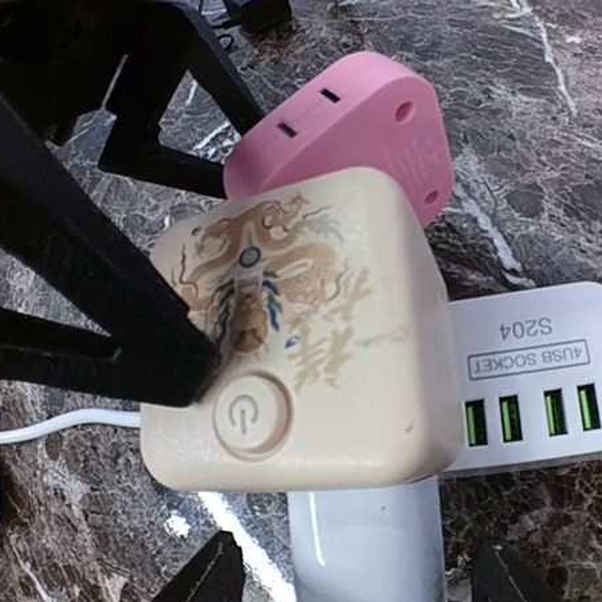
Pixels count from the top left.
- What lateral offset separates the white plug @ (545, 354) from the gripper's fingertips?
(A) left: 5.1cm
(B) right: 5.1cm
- (B) right: 5.1cm
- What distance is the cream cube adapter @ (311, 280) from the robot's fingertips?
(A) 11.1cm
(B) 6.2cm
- (B) 6.2cm
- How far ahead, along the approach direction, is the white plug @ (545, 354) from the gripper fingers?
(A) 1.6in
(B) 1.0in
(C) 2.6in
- (A) 1.6in
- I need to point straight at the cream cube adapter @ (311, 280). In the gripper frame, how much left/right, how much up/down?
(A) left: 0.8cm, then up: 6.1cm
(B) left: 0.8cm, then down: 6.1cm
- (A) left: 0.8cm, then up: 6.1cm
